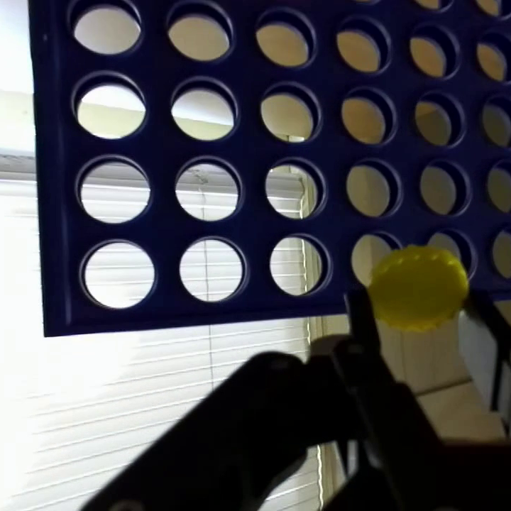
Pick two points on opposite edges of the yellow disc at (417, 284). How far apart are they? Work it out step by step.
Physical size ~ 2.9 cm
Edge pixels: (407, 246), (430, 330)
Size in the image = sqrt((430 - 407)**2 + (330 - 246)**2) = 87 px
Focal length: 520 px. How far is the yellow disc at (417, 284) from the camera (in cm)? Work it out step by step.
Depth = focal length * physical size / size in the image = 520 * 2.9 / 87 = 17.3 cm
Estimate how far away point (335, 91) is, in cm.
22.4
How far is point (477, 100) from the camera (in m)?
0.244
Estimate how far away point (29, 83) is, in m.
0.556
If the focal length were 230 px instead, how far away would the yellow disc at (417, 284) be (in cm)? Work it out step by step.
Depth = focal length * physical size / size in the image = 230 * 2.9 / 87 = 7.7 cm
